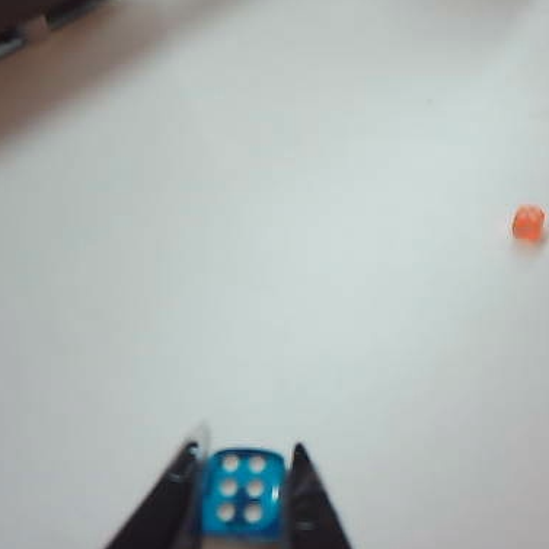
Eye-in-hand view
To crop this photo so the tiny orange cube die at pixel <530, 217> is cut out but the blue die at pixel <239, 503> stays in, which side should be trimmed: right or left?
right
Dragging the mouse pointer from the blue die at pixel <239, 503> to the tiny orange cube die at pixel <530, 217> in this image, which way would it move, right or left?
right
